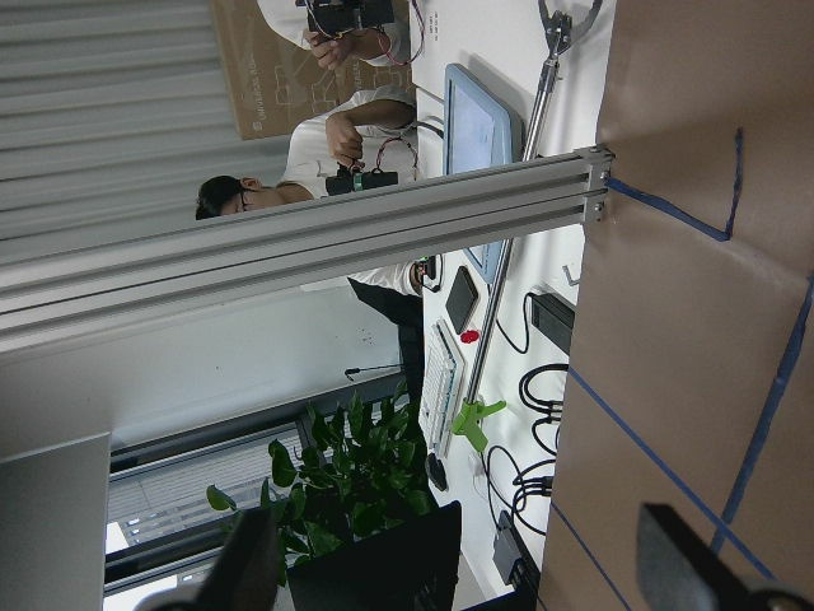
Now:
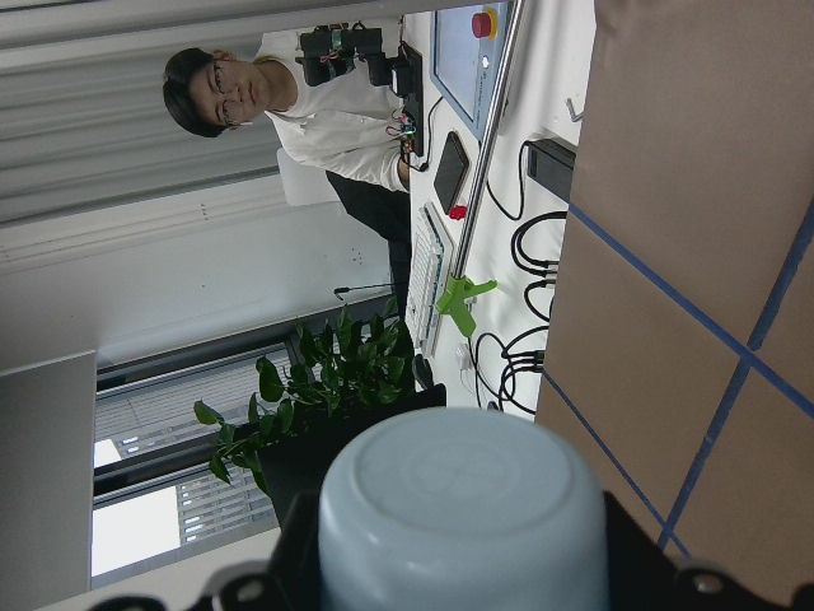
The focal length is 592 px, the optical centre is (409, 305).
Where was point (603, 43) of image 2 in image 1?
[592, 253]
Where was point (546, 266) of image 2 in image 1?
[550, 406]
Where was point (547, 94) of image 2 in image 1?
[547, 257]
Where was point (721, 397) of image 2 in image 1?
hidden
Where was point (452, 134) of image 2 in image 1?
[462, 268]
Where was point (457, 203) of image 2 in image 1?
[467, 327]
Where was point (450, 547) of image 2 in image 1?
out of view
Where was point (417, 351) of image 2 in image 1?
[431, 451]
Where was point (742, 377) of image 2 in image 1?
[721, 544]
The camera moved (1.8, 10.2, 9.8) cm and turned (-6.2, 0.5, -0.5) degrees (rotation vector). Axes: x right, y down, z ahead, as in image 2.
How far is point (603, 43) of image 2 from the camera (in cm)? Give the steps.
Match in image 1: (592, 253)
Lens distortion: small
With the camera's turn undone = (592, 253) rotated by (6.2, -0.5, 0.5) degrees = (590, 189)
Parallax in y = 189 − 43 = 146 px
Pixels from centre = 189 − 305 = -116 px
Depth = (focal length × move down − pixels from centre × move ahead) ÷ parallax = (592 × 10.2 − (-116) × 9.8) ÷ 146 = (6038.4 − (-1136.8)) ÷ 146 = 7175.2 ÷ 146 = 49.1 cm
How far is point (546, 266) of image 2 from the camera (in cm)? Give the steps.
Match in image 1: (550, 406)
Lens distortion: small
With the camera's turn undone = (550, 406) rotated by (6.2, -0.5, 0.5) degrees = (542, 342)
Parallax in y = 342 − 266 = 76 px
Pixels from centre = 342 − 305 = 37 px
Depth = (focal length × move down − pixels from centre × move ahead) ÷ parallax = (592 × 10.2 − 37 × 9.8) ÷ 76 = (6038.4 − 362.6) ÷ 76 = 5675.8 ÷ 76 = 74.7 cm
